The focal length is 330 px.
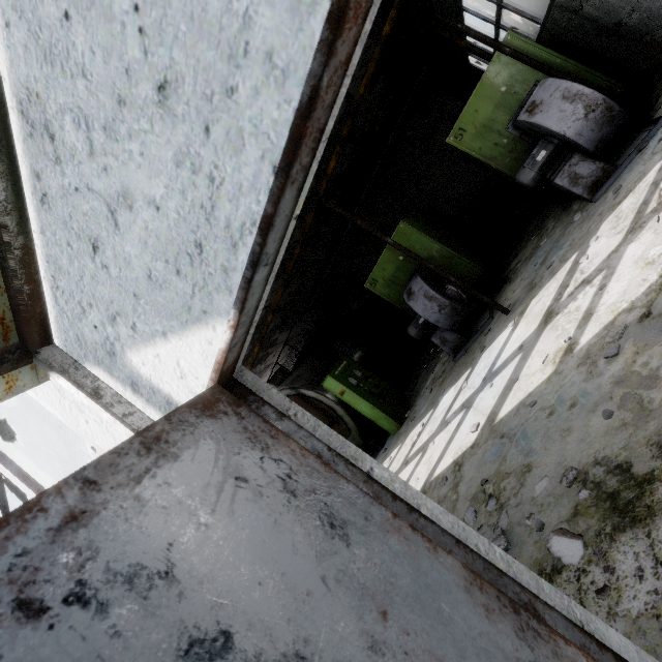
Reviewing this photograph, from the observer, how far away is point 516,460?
3.32 metres

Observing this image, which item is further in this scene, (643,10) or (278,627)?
(643,10)

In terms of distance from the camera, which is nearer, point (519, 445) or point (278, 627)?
point (278, 627)

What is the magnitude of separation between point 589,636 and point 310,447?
1.01 metres

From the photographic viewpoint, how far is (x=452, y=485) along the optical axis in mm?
4246

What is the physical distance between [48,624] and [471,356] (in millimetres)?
7331

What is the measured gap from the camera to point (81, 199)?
100 centimetres

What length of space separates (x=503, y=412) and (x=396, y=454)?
3995mm

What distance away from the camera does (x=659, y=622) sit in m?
1.55

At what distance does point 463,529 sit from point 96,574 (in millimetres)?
1073

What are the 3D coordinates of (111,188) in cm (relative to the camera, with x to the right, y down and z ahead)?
(-63, -40, 94)

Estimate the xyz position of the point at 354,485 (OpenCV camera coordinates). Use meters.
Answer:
(0.07, 0.47, 1.01)

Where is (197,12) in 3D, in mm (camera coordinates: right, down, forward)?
(-272, -645, 671)

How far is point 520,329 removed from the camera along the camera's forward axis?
5352 mm

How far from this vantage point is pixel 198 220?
0.87 meters

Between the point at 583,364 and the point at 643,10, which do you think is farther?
the point at 643,10

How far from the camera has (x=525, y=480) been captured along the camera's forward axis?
301 cm

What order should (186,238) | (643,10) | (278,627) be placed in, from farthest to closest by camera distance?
(643,10), (186,238), (278,627)

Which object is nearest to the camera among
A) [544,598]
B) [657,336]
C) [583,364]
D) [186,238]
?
[186,238]

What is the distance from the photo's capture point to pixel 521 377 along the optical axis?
4316 mm

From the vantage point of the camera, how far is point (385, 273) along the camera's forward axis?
9.08m

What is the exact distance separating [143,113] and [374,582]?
1.26 m

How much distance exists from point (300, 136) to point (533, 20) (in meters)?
11.1
